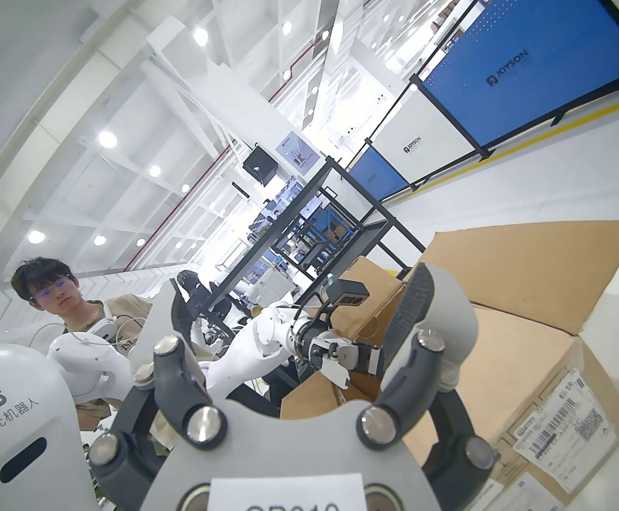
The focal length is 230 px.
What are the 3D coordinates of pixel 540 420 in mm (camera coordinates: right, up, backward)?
(193, -132, -168)

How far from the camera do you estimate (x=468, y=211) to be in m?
1.922

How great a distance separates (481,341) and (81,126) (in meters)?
5.064

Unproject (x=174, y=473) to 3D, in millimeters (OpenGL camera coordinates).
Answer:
(-30, -52, -53)

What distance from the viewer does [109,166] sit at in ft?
14.336

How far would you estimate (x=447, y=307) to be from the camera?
78 millimetres

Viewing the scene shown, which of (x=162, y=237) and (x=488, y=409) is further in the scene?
(x=162, y=237)

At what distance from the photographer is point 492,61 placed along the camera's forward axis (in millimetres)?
1714

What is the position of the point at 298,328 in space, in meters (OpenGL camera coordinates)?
(-0.006, -0.132, -0.413)

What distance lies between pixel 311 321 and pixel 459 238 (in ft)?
0.969

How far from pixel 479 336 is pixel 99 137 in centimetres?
551.8

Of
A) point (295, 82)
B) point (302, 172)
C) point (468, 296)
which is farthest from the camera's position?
point (295, 82)

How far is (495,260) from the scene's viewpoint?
29.6 centimetres

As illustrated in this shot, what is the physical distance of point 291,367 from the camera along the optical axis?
53.20 inches

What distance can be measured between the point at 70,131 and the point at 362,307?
487.5cm

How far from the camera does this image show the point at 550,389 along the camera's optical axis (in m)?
0.167

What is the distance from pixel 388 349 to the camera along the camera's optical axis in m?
0.091

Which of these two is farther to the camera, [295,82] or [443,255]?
[295,82]

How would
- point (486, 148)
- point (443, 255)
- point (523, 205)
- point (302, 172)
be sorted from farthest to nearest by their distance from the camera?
point (302, 172), point (486, 148), point (523, 205), point (443, 255)

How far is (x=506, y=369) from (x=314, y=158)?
3853 millimetres

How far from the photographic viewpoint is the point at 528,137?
1.906m

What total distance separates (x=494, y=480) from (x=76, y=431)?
20.77 inches

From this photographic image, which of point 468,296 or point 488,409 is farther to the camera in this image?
point 468,296
